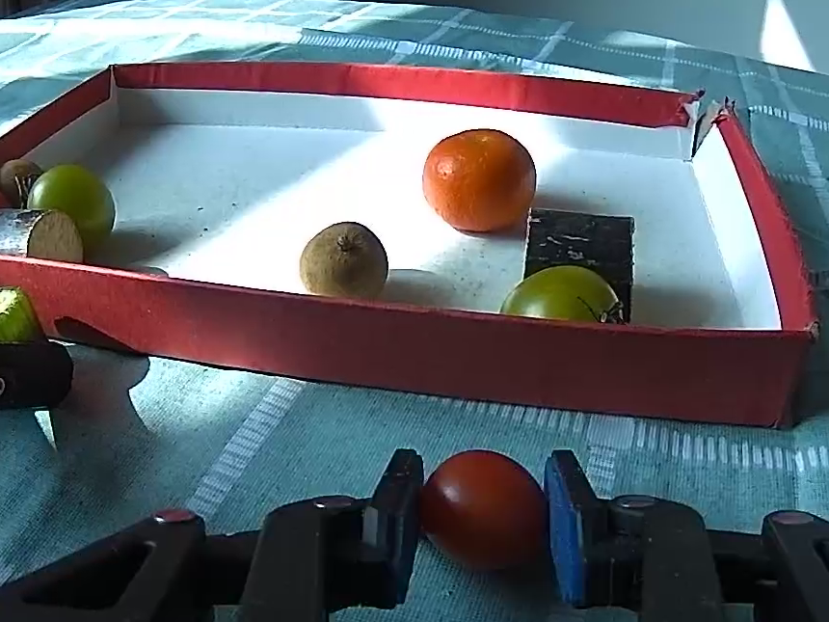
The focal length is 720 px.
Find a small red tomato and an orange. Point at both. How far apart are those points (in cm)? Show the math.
Small red tomato: pixel (481, 507), depth: about 12.7 cm
Orange: pixel (481, 176), depth: about 26.7 cm
Gap across the image: about 8.3 cm
Depth gap = 26.7 - 12.7 = 14.0 cm
Total distance = sqrt(gap across the image^2 + depth gap^2) = sqrt(8.3^2 + 14.0^2) = 16.3 cm
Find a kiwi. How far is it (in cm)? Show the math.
Position in the image: (342, 259)
Edge pixels: (301, 255), (388, 263)
Size in the image = sqrt((388 - 301)^2 + (263 - 255)^2) = 87 px
Actual size: about 2.8 cm
Distance = focal length * actual size / size in the image = 720 * 2.8 / 87 = 23.2 cm
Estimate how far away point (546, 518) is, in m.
0.129
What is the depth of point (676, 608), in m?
0.069
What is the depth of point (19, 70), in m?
0.458
